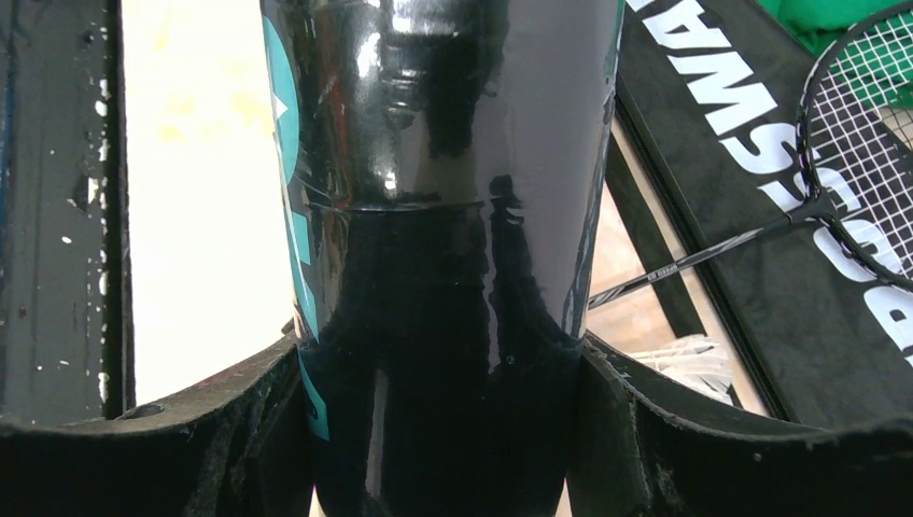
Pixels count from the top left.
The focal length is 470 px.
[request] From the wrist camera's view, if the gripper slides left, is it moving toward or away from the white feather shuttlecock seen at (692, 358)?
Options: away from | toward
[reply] away from
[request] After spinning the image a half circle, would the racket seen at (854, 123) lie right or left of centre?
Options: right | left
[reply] left
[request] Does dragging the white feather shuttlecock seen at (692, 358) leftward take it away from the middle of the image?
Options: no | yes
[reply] no
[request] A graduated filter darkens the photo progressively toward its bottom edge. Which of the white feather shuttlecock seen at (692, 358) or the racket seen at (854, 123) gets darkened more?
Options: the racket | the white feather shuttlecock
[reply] the white feather shuttlecock
